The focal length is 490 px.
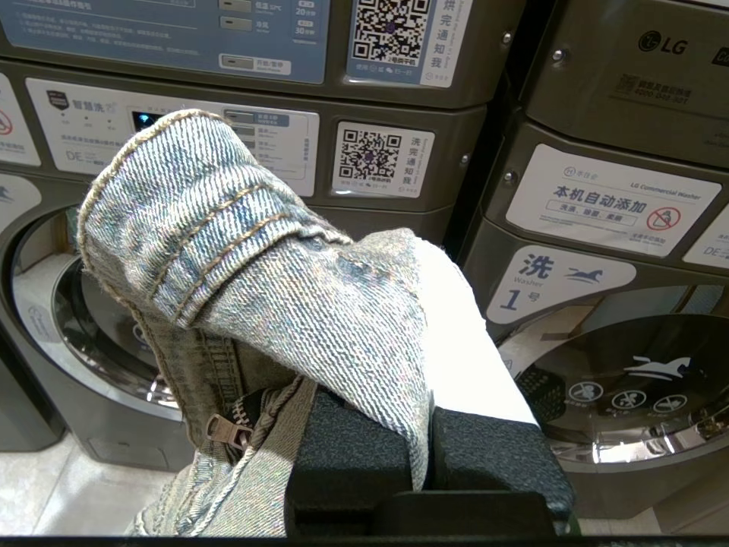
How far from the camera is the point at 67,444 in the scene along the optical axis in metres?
1.161

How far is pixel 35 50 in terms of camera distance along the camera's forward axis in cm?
43.9

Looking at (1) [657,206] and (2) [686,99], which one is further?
(1) [657,206]

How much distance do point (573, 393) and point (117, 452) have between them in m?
0.945

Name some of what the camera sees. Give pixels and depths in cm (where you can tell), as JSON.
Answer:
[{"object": "zip", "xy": [227, 428]}, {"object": "bottom washers", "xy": [651, 380], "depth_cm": 79.3}]

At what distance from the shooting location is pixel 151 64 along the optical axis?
0.447 metres

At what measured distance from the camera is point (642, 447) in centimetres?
93.6

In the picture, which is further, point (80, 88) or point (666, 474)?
point (666, 474)

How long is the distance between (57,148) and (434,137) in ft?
1.296

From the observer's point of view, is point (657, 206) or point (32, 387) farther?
point (32, 387)

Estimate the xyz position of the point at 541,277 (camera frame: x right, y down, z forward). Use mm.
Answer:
(220, 5, 620)

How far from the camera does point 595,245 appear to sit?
574 millimetres

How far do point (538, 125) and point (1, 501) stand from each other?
1287 mm

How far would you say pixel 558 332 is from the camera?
0.696 meters

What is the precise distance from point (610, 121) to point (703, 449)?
782mm

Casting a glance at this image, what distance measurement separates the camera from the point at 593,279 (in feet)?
2.008

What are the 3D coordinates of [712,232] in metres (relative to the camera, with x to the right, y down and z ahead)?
(0.383, -0.045, 0.547)

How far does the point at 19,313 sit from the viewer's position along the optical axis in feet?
2.415
